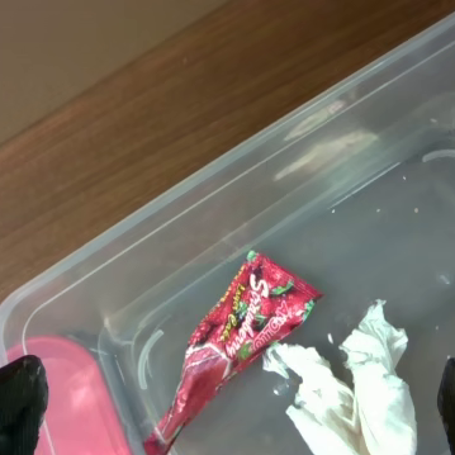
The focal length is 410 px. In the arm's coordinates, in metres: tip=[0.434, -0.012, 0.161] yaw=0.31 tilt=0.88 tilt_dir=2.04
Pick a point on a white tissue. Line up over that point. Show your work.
White tissue: at (383, 401)
Where the gripper would land: (291, 402)
Error right in the image ≈ 0.046 m
Error up in the image ≈ 0.000 m
Image right, in the arm's axes = (cos(yaw), sin(yaw)) = (cos(0.31), sin(0.31)) = (0.952, 0.305)
Image up, in the arm's axes = (-sin(yaw), cos(yaw)) = (-0.305, 0.952)
Move = error right · image right + error up · image up = 0.046 · (0.952, 0.305) + 0.000 · (-0.305, 0.952) = (0.044, 0.014) m
Target = tip + move = (0.434, -0.012) + (0.044, 0.014) = (0.478, 0.002) m
Length of the move = √(0.044² + 0.014²) = 0.046 m
Lined up already (within 0.02 m)? 0.046 ≥ 0.02, so no
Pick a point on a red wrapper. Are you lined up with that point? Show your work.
Red wrapper: at (246, 317)
Where the gripper would land: (291, 402)
Error right in the image ≈ -0.027 m
Error up in the image ≈ 0.048 m
Image right, in the arm's axes = (cos(yaw), sin(yaw)) = (cos(0.31), sin(0.31)) = (0.952, 0.305)
Image up, in the arm's axes = (-sin(yaw), cos(yaw)) = (-0.305, 0.952)
Move = error right · image right + error up · image up = -0.027 · (0.952, 0.305) + 0.048 · (-0.305, 0.952) = (-0.040, 0.037) m
Target = tip + move = (0.434, -0.012) + (-0.040, 0.037) = (0.394, 0.025) m
Length of the move = √((-0.040)² + 0.037²) = 0.054 m
Lined up (within 0.02 m)? 0.054 ≥ 0.02, so no
